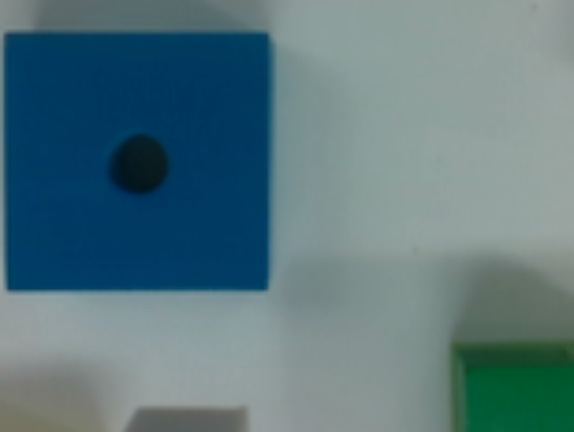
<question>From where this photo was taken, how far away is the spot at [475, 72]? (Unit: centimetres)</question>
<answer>32.7 centimetres</answer>
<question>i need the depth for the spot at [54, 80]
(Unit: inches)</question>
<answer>11.8 inches</answer>
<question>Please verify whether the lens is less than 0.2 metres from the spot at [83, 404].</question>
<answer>no</answer>
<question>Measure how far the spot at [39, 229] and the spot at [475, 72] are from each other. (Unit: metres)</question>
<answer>0.130 metres</answer>
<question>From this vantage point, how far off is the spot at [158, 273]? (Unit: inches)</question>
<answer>12.0 inches</answer>
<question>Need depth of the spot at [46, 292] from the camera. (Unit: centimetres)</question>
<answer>33.6 centimetres</answer>
